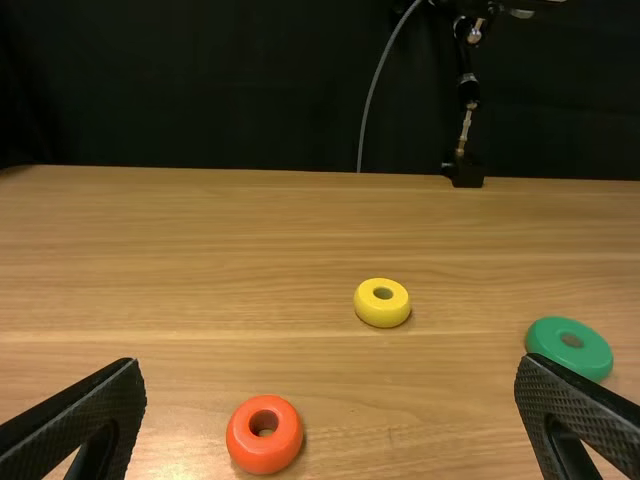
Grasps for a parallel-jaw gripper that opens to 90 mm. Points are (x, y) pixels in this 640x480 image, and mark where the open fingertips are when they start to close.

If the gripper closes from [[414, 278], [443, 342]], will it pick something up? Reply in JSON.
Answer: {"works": false, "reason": "misses"}

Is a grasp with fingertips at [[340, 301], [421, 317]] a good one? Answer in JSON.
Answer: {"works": true}

